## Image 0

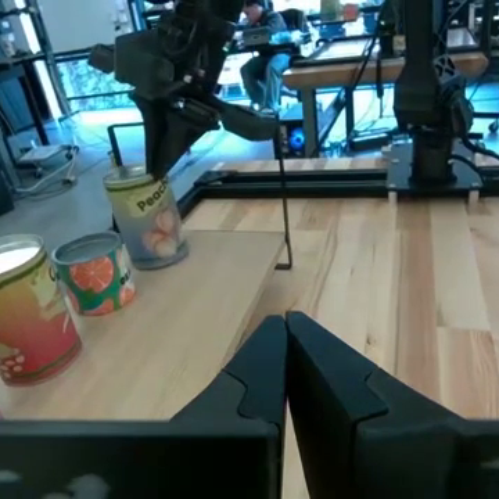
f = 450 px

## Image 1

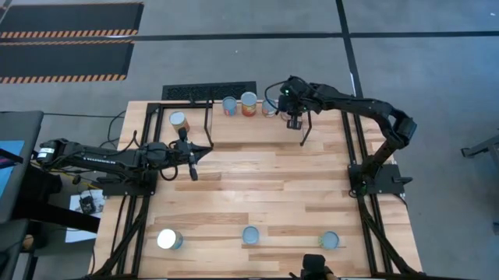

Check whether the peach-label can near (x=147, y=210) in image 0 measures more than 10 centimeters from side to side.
no
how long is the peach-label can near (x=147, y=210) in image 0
Maybe 11.2 centimeters.
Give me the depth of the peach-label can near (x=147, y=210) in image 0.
Around 46.1 centimeters.
